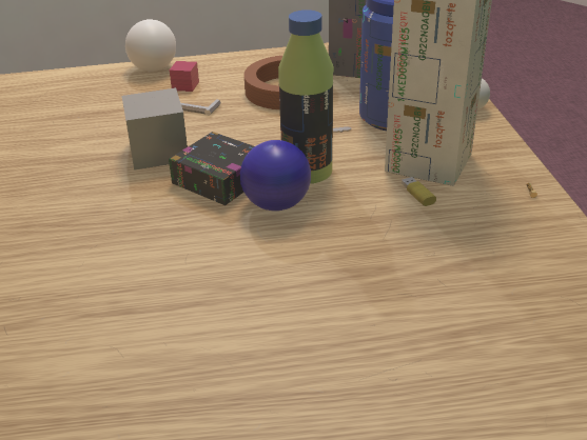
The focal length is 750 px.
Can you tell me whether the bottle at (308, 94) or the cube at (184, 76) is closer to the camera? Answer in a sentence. Pretty sure it's the bottle.
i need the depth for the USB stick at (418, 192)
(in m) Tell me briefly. 0.724 m from the camera.
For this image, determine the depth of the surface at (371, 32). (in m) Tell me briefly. About 0.783 m.
